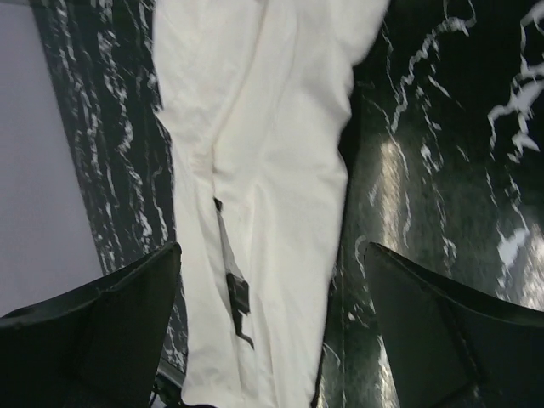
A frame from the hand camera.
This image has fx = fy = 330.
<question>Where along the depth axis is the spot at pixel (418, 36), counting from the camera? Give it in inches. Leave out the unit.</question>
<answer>8.7</answer>
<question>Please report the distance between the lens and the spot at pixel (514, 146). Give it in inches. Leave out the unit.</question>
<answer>8.0</answer>
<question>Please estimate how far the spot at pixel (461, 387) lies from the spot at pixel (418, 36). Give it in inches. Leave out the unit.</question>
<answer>8.7</answer>
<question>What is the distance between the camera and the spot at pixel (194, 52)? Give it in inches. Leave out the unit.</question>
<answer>13.4</answer>
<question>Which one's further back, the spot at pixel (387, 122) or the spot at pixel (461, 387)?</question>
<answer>spot at pixel (387, 122)</answer>
